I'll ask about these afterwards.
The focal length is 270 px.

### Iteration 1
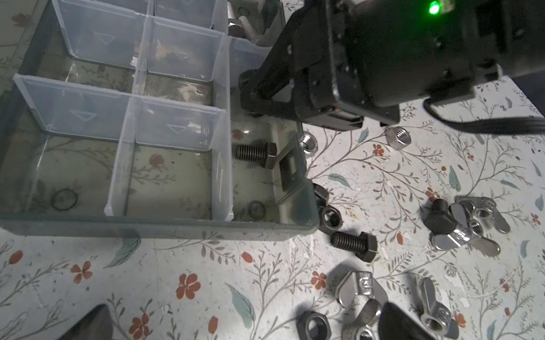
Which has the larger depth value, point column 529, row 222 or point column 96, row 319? Probably point column 529, row 222.
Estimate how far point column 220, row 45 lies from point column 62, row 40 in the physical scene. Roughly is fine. It's about 5 inches.

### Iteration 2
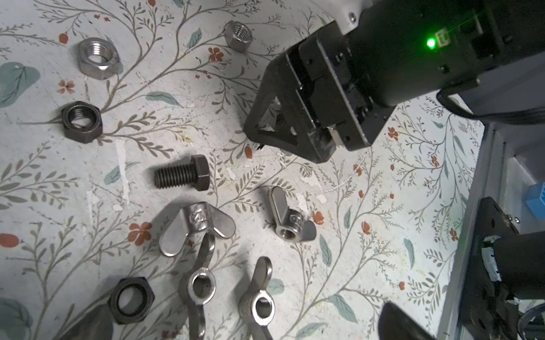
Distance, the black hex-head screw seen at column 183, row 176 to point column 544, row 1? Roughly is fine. Around 7 inches.
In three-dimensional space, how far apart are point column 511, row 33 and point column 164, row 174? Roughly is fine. That's roughly 7 inches.
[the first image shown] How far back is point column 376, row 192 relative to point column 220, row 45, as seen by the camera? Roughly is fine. Point column 376, row 192 is farther by 3 inches.
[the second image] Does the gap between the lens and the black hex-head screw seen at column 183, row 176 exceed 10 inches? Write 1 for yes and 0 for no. 0
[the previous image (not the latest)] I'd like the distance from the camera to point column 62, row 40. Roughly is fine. I'd say 8 inches.
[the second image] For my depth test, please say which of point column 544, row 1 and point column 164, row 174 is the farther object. It would be point column 164, row 174.
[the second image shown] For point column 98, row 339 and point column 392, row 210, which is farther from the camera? Point column 392, row 210, I'd say.
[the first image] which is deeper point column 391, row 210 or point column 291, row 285 Point column 391, row 210, by depth.
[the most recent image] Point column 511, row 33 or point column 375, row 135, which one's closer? Going with point column 511, row 33.
